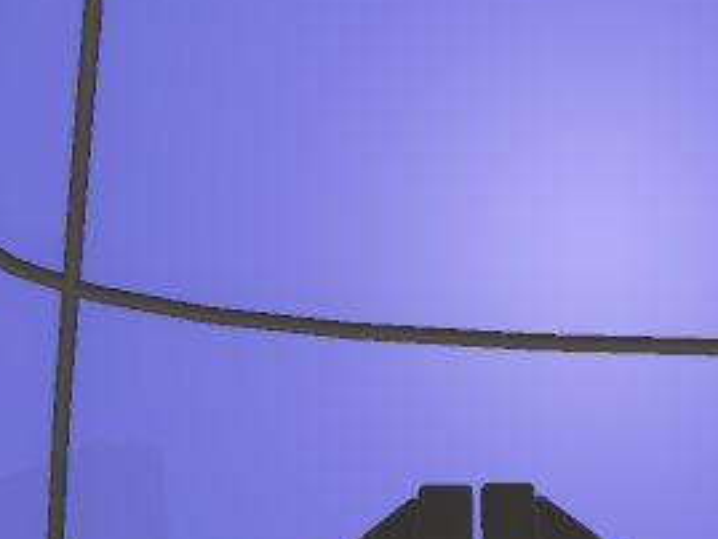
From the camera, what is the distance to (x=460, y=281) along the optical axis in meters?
0.264

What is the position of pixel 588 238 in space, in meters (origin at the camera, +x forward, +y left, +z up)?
(0.259, -0.048, 0.006)

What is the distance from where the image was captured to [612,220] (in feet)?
0.842

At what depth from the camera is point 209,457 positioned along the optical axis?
283 mm

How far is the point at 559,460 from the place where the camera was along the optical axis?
27.6 cm

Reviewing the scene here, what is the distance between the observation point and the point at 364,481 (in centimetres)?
28.2

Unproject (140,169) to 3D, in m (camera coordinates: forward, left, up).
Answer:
(0.263, 0.045, 0.021)

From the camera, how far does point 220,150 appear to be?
0.260 m

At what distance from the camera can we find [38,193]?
267mm

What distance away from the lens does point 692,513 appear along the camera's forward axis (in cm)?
27.7

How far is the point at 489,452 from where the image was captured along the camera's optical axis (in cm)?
27.7
